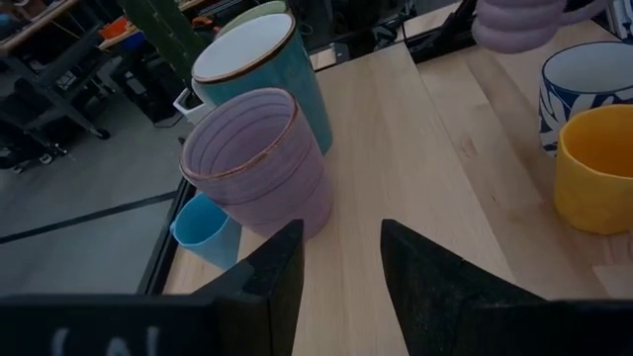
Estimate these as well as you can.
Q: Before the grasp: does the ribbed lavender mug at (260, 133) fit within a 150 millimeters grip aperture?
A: Yes
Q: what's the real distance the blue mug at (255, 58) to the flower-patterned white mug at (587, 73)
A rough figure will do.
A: ~331 millimeters
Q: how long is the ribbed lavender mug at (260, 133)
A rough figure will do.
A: ~112 millimeters
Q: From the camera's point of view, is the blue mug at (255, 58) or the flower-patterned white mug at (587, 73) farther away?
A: The flower-patterned white mug
